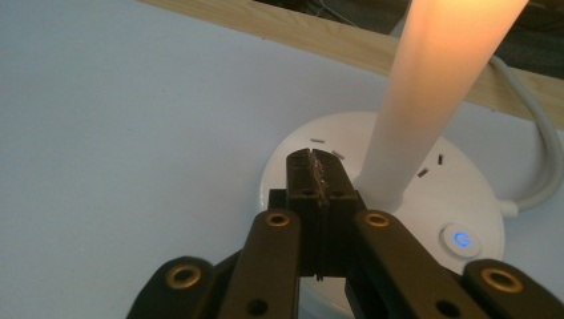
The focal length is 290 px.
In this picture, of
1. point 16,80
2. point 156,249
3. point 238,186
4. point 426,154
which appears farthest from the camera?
point 16,80

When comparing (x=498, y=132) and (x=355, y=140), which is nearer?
(x=355, y=140)

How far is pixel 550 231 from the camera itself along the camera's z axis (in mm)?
161

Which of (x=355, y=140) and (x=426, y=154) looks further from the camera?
(x=355, y=140)

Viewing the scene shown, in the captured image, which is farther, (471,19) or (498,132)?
(498,132)

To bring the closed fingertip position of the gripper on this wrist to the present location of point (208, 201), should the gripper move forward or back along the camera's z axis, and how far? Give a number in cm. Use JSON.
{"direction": "forward", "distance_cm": 6.2}

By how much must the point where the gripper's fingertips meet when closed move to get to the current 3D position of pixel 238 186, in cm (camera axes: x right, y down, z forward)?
(-3.5, 1.1, 6.8)

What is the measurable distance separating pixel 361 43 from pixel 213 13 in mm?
177

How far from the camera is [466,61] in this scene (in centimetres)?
7.2

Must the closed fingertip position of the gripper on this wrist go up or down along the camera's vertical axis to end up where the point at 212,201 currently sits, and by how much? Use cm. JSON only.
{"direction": "down", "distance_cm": 1.9}

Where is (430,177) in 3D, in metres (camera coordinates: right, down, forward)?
(0.075, 0.009, 0.146)

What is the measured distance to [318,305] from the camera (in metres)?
0.121

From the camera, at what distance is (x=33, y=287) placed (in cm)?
14.6

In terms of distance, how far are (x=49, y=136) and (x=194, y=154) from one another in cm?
11.1

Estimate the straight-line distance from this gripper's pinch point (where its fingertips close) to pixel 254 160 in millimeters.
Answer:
84

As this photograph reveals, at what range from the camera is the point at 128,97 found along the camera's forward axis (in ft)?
0.760

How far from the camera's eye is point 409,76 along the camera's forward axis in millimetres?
81

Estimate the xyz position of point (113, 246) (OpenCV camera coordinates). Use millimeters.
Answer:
(-93, 48, 159)

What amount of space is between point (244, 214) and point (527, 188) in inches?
6.85

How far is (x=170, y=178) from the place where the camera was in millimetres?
185

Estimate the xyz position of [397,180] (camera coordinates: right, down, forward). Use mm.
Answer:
(47, 8, 116)

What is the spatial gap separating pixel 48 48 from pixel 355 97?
0.956 ft

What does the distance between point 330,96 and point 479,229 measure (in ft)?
0.452

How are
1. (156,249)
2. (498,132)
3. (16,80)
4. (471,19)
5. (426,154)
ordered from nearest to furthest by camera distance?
(471,19), (426,154), (156,249), (498,132), (16,80)

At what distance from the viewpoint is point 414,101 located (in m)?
0.085

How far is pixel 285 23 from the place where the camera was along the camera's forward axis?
1.085 feet

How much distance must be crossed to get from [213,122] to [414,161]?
14.8 cm
